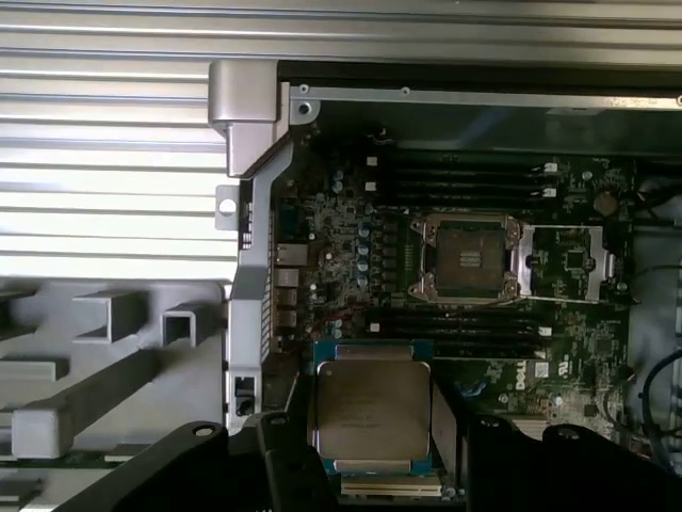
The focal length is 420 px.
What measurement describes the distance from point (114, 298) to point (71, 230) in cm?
9.1

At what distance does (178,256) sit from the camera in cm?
38.3

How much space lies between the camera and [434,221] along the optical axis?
0.356 meters

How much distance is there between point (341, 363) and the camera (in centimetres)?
15.7

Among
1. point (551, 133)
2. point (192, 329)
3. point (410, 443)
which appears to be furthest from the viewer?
point (192, 329)

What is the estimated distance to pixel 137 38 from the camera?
0.374 metres

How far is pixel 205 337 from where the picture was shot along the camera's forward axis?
0.372 metres

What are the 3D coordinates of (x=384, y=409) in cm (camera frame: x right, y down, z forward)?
(1.6, 5.5, 15.7)

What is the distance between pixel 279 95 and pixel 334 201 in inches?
6.05

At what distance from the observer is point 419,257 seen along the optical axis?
35.7 centimetres

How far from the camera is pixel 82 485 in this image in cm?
38.6

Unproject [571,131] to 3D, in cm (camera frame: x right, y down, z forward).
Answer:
(16.1, -9.1, 29.3)

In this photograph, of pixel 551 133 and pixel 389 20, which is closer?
pixel 551 133

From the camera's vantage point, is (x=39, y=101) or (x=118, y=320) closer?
(x=118, y=320)

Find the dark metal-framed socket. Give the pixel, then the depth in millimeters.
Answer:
(469, 256), 356 millimeters

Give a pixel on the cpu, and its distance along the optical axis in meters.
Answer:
(370, 411), 0.157 meters

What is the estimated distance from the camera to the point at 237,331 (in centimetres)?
21.1

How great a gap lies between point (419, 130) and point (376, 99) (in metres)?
0.105

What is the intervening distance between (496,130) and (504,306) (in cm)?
14.9
